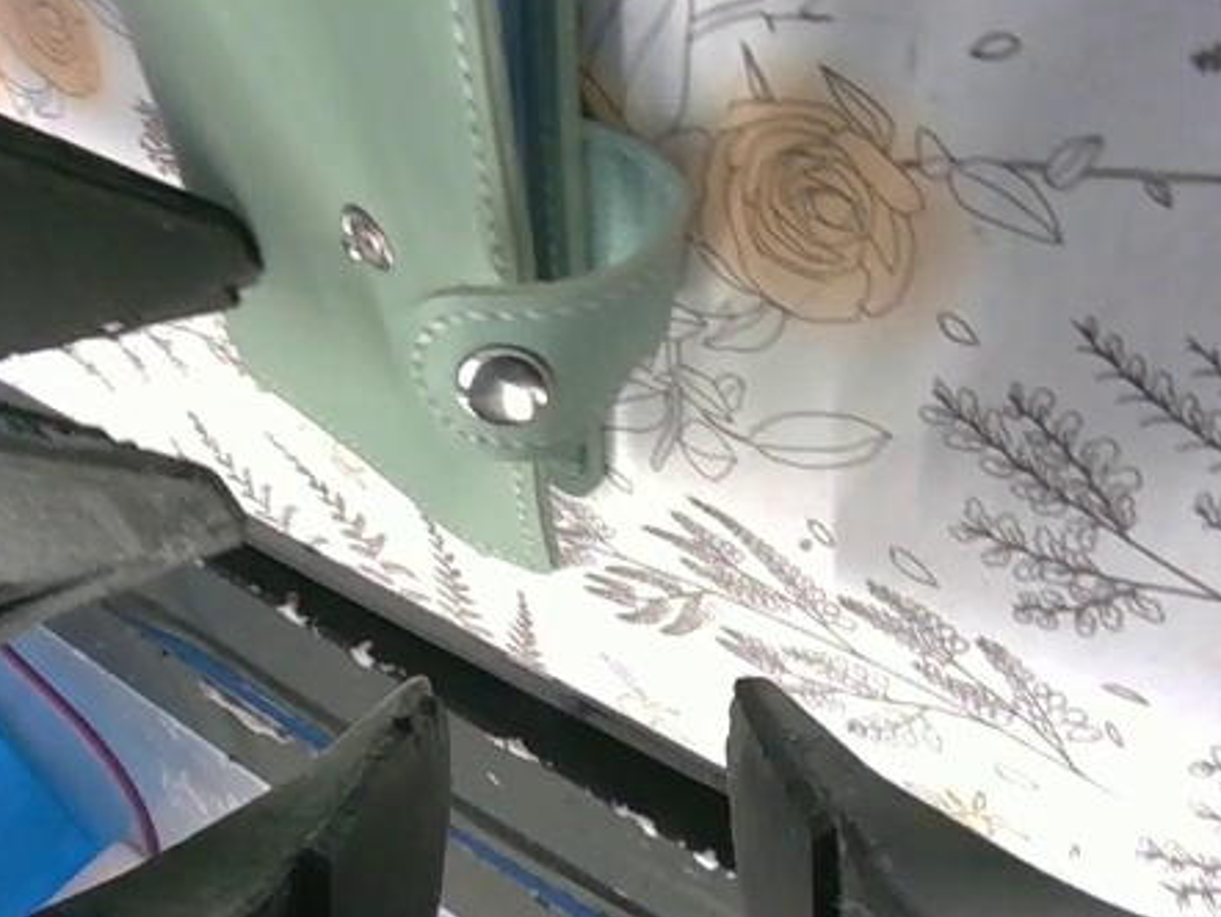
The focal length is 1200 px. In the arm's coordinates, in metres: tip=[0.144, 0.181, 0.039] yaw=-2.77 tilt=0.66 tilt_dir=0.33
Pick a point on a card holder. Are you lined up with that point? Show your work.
Card holder: pixel (352, 4)
Going straight down, the gripper lands at: (749, 529)
Error right in the picture: about -0.045 m
Error up in the picture: about 0.068 m
Picture right, in the arm's axes = (cos(yaw), sin(yaw)) = (cos(-2.77), sin(-2.77)) = (-0.932, -0.363)
Picture up, in the arm's axes = (-sin(yaw), cos(yaw)) = (0.363, -0.932)
Move = error right * picture right + error up * picture up = -0.045 * (-0.932, -0.363) + 0.068 * (0.363, -0.932) = (0.067, -0.047) m
Goal = tip + move = (0.144, 0.181) + (0.067, -0.047) = (0.211, 0.134) m
Length of the move = sqrt(0.067^2 + (-0.047)^2) = 0.082 m
Lined up (within 0.02 m)? 0.082 >= 0.02, so no
